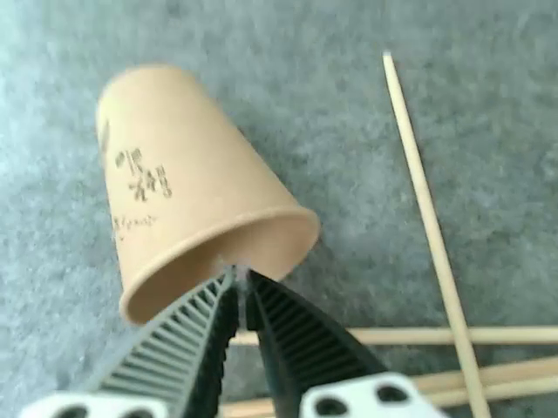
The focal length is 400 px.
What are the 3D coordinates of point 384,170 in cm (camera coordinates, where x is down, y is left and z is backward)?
(-1.7, -5.2, -18.2)

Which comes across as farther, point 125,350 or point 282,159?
point 282,159

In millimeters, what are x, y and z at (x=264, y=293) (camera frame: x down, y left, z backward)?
(24, 2, -113)

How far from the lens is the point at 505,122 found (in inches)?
7.18

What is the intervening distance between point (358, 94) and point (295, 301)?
0.12 metres

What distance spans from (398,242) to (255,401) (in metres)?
0.09

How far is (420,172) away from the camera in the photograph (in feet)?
0.58

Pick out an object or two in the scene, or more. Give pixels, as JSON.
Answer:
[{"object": "cup", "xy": [192, 200]}]

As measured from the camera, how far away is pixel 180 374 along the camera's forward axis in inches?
3.24

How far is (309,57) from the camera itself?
0.672ft

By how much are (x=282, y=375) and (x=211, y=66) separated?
6.70 inches

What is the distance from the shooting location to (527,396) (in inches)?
5.95

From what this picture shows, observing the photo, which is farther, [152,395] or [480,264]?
[480,264]

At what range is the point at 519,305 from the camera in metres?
0.16

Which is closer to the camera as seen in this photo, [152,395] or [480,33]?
[152,395]

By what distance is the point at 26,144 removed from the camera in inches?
8.19

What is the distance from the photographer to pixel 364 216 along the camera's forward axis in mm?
178

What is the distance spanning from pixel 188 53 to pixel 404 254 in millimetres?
151
